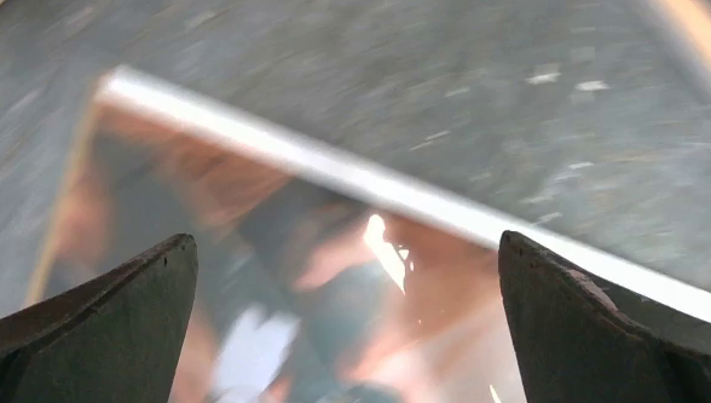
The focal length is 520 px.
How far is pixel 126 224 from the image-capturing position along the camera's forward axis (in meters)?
0.313

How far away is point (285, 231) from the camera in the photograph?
29.9 cm

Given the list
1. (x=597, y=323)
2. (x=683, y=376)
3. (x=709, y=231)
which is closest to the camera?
(x=683, y=376)

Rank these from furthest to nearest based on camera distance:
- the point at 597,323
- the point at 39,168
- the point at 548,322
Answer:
the point at 39,168
the point at 548,322
the point at 597,323

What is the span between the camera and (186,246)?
5.53 inches

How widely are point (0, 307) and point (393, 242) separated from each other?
0.255m

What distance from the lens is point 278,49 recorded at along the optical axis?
11.54 inches

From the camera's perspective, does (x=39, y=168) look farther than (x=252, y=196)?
Yes

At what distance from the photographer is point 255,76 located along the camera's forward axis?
0.296 meters

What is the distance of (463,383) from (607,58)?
0.624 ft

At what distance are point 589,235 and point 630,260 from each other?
2.5 centimetres

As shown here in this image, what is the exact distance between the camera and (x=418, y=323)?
0.294 metres

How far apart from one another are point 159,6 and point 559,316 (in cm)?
28.5

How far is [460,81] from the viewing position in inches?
11.07

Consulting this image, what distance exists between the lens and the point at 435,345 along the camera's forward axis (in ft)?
0.962

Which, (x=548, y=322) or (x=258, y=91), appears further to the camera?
(x=258, y=91)

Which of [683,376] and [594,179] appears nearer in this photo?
[683,376]

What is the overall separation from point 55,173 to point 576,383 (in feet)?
1.049

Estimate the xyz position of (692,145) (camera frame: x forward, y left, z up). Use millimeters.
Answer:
(268, -174, 29)

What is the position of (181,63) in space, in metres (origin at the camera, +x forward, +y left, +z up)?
(0.302, 0.102, 0.081)

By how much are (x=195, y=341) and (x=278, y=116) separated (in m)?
0.142

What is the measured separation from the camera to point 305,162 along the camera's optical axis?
29.5cm

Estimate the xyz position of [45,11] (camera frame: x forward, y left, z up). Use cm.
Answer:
(31.1, 19.0, 11.6)
